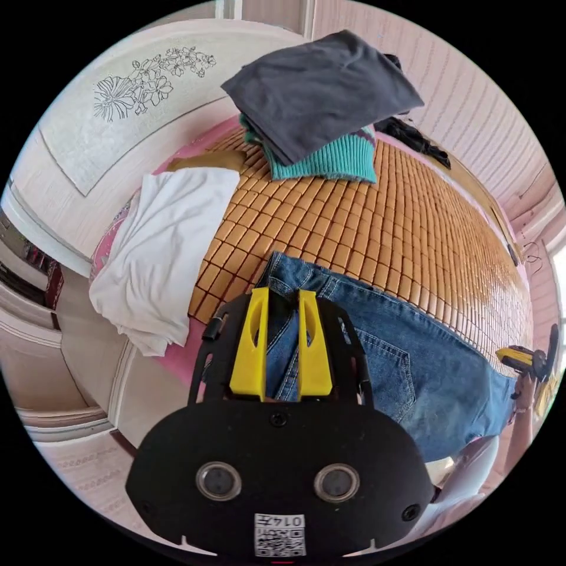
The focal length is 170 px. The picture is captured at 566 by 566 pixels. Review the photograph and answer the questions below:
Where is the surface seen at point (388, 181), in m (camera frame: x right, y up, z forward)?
(0.319, 0.328, 0.386)

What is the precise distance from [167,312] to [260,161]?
0.421m

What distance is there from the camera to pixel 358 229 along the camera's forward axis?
1.023 feet

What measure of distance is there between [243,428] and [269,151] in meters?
0.432

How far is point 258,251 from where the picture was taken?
0.938 ft

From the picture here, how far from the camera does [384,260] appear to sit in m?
0.288

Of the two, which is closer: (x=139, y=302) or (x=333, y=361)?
(x=333, y=361)

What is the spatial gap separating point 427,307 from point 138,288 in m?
0.557

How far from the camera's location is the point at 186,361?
0.230 m

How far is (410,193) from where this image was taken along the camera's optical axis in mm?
372

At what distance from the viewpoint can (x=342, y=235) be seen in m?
0.303

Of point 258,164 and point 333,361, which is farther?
point 258,164

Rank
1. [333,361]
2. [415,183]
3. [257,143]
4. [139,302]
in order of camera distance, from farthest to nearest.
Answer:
[415,183] > [257,143] > [139,302] > [333,361]

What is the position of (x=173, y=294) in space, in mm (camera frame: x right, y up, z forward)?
(-177, -9, 229)

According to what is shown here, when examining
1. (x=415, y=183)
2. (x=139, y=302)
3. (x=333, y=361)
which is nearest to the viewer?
(x=333, y=361)

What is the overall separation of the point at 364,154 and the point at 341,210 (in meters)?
0.178

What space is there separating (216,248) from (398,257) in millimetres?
360

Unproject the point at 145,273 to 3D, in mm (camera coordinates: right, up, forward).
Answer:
(-241, 26, 229)

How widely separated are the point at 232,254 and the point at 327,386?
0.264 metres

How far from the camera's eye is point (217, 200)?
274 mm

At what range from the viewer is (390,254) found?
29.4 cm

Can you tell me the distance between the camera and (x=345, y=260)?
0.286 meters
